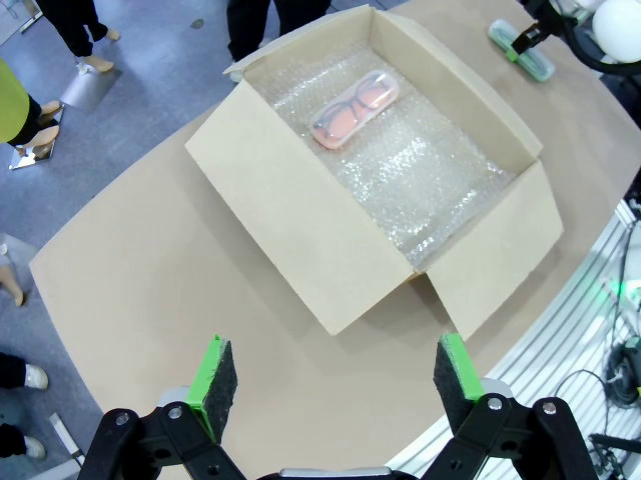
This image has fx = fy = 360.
Q: Camera distance of the spot at (133, 87), in inches?
A: 63.6 in
Q: Depth check: is the spot at (540, 122) in front of the spot at (158, 79) from the camera's point of view?
A: yes
Q: What's the depth to the spot at (217, 121), in inches?
A: 18.6 in
Q: How far off is the spot at (344, 220) from whoever took this picture, in inches?
A: 16.6 in
Q: How far does the camera sit from the spot at (564, 267), in inches?
A: 20.1 in
Q: Less than 40 in from the camera: is that where the spot at (274, 320) is?
A: yes
